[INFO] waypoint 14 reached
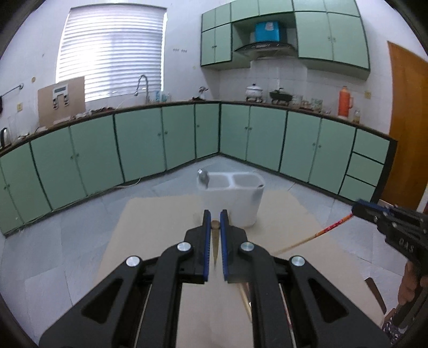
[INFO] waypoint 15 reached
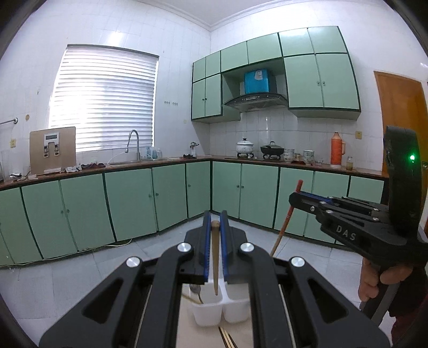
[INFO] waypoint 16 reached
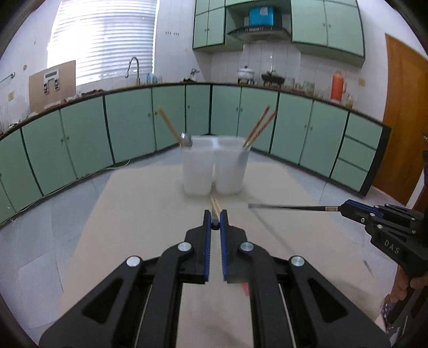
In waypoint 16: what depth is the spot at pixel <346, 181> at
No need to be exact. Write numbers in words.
one hundred twenty-four centimetres
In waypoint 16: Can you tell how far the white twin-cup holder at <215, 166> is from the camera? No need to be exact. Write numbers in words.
thirty-seven centimetres
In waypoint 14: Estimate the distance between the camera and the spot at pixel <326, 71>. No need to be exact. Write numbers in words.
one hundred thirty-four centimetres
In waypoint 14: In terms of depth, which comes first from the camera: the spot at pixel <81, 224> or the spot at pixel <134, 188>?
the spot at pixel <81, 224>
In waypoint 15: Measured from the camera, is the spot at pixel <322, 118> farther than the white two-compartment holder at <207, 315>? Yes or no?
yes
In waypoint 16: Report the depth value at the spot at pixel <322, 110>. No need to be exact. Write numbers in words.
one hundred nineteen centimetres
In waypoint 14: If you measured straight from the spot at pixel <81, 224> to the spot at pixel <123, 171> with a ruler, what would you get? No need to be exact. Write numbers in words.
sixty-seven centimetres
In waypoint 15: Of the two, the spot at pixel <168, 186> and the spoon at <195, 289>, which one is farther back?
the spot at pixel <168, 186>
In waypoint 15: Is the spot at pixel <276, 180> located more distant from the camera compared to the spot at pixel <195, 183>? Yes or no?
no
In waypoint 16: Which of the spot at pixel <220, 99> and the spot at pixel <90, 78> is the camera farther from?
the spot at pixel <220, 99>
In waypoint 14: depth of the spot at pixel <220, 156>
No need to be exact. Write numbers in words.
two hundred thirty-seven centimetres
